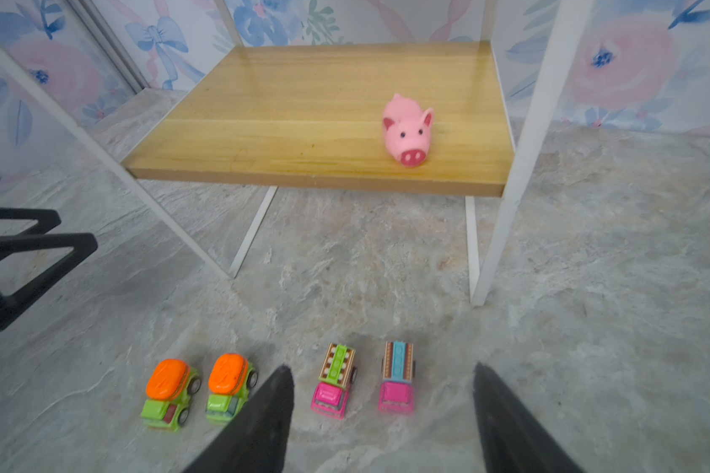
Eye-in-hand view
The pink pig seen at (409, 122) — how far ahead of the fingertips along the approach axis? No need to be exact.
12 centimeters
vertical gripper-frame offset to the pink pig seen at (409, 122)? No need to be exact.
up: 6 centimeters
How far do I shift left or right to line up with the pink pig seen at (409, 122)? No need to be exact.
right: 2 centimeters
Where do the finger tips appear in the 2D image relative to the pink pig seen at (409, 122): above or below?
below
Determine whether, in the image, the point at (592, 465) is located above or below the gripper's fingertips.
below
